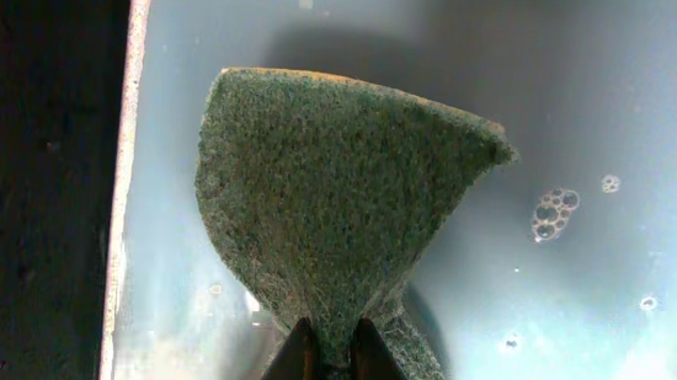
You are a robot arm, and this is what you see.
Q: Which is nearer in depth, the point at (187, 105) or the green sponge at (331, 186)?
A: green sponge at (331, 186)
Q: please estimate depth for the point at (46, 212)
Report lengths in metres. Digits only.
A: 0.097
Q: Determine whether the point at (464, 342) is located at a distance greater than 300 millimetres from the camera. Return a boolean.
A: false
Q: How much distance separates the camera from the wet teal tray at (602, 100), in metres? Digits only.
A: 0.103
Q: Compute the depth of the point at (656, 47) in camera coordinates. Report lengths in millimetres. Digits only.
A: 99
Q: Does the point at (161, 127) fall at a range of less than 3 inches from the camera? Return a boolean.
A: false
